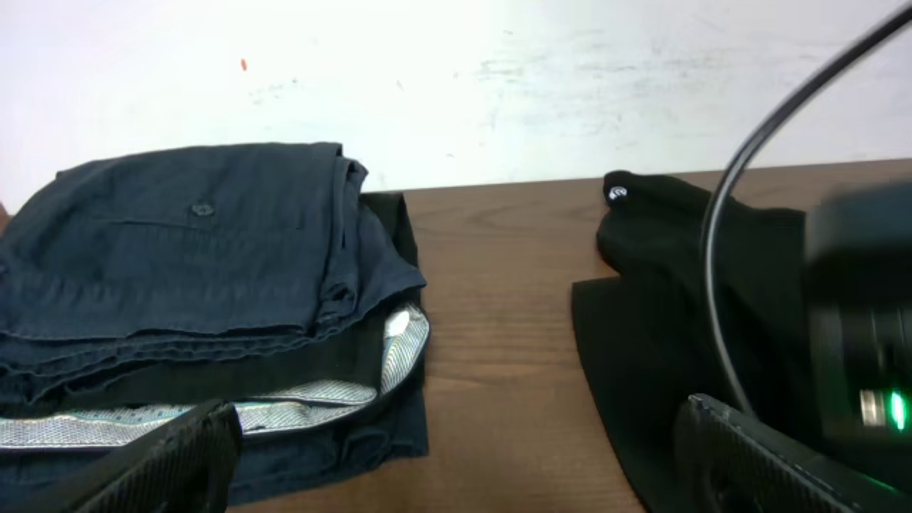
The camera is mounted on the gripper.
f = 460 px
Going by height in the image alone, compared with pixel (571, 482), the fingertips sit higher.
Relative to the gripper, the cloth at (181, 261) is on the left.
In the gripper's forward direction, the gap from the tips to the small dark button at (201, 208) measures 23 cm.
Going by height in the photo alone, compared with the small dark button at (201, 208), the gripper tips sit lower.
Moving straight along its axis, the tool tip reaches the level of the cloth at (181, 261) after 19 cm.
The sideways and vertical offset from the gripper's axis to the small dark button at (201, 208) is 18 cm left and 4 cm down.
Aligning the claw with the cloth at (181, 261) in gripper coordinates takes 18 cm left and 6 cm down.
